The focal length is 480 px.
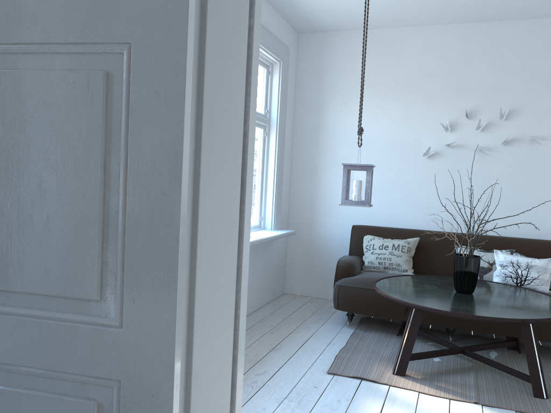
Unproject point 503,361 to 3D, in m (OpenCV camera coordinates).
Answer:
(1.67, 1.06, 3.48)

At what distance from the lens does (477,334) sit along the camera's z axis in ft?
13.5

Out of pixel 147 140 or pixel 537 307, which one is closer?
pixel 147 140

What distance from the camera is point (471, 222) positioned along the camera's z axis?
4.56m

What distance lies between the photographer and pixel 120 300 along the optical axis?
3.36 feet

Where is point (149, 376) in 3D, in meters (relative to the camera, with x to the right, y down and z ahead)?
(-0.27, 0.35, 1.02)

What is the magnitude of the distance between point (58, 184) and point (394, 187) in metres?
4.12

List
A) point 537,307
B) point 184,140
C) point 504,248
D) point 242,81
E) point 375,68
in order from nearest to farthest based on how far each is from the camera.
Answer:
point 184,140
point 242,81
point 537,307
point 504,248
point 375,68

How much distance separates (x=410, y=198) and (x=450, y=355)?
5.99 feet

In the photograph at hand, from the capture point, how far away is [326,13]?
445 cm

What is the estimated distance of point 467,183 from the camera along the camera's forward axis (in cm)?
456

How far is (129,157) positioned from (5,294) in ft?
1.46

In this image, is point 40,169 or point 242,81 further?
point 242,81

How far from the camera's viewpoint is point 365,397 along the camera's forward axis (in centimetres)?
277

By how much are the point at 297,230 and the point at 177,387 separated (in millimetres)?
4179

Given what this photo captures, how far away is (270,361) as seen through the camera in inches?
128

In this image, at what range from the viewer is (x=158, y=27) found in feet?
3.18

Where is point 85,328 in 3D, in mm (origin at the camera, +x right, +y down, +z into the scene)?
(-414, 248, 1042)

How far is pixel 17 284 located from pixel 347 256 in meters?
3.68

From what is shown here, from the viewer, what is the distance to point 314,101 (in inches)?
199

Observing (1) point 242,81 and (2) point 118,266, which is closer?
(2) point 118,266

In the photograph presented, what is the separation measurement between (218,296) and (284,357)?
2.30 meters

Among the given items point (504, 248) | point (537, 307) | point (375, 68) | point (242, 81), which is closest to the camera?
point (242, 81)
